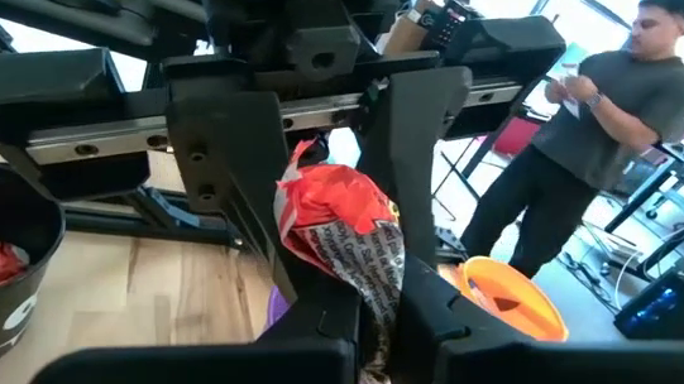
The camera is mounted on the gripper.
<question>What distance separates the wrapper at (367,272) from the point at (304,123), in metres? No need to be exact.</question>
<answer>0.08 m</answer>
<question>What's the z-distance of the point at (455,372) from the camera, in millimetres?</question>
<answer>53 mm</answer>
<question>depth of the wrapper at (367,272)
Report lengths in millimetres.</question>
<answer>82 mm</answer>
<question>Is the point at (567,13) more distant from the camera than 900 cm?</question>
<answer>no</answer>
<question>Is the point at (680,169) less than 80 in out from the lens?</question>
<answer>no</answer>
